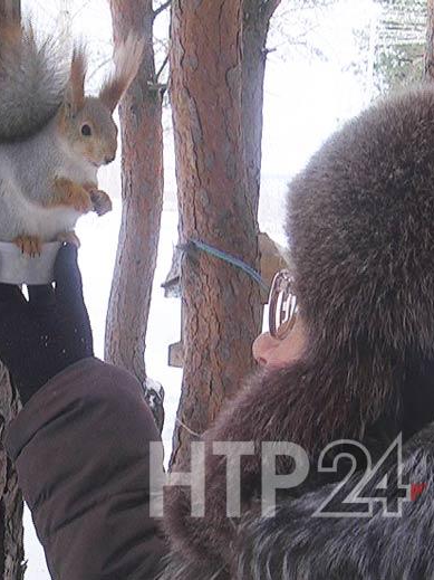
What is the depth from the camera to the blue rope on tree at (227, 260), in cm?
211.1
